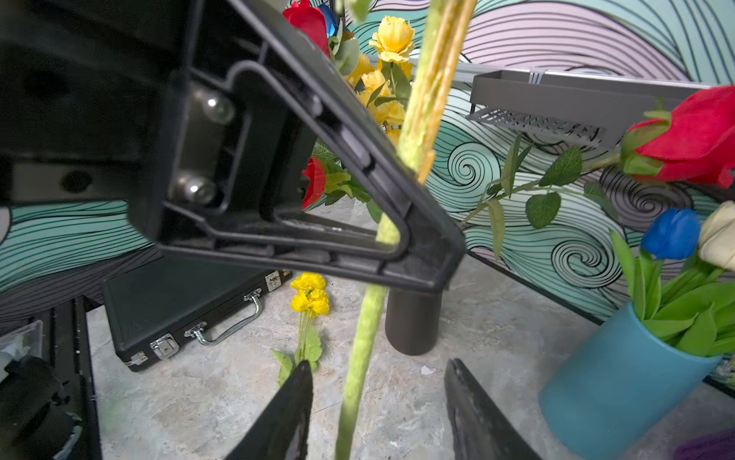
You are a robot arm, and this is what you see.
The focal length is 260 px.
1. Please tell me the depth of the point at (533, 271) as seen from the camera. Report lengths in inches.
Depth: 24.2 inches.
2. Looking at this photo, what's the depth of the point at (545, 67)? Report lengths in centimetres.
It's 45.7 centimetres away.
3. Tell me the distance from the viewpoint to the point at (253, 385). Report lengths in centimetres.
Roughly 41.8 centimetres from the viewpoint.
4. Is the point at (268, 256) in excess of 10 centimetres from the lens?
No
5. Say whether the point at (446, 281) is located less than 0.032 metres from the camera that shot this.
No
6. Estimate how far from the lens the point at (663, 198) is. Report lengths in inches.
Somewhere near 16.6 inches.
